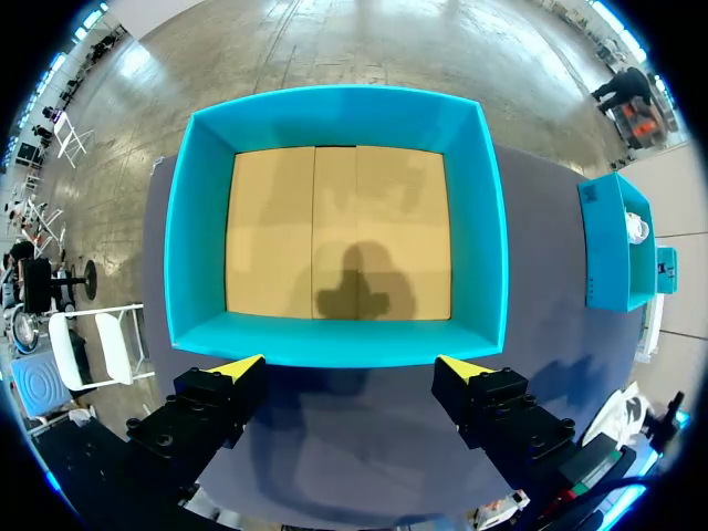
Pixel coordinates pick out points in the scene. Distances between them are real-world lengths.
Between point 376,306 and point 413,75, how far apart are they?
62.80 inches

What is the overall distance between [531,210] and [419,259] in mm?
268

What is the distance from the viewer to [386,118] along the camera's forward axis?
0.26 meters

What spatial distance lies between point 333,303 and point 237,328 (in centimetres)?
14.1

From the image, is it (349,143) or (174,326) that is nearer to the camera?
(174,326)

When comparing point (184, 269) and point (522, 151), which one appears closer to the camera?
point (184, 269)

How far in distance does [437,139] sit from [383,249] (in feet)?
0.63

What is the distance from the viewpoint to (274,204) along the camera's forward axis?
0.34 metres

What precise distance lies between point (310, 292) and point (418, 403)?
10.31 inches

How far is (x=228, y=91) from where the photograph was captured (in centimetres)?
110.7

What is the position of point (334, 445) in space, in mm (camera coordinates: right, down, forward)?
(-32, 320, 342)

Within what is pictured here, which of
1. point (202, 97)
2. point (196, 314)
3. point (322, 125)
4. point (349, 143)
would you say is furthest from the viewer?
point (202, 97)

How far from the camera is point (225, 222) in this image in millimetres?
333

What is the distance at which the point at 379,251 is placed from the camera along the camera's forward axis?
13.29 inches

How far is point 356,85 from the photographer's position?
0.670ft

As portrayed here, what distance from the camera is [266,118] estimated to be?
0.25m

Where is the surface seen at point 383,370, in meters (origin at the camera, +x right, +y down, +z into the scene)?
(0.049, 0.156, 0.343)

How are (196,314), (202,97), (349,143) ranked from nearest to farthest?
(196,314) < (349,143) < (202,97)

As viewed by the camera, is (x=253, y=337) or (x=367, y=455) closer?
(x=253, y=337)

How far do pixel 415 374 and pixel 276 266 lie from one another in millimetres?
278

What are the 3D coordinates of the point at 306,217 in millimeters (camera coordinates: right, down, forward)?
(-67, -80, 338)

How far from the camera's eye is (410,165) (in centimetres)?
33.7

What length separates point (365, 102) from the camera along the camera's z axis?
230 millimetres
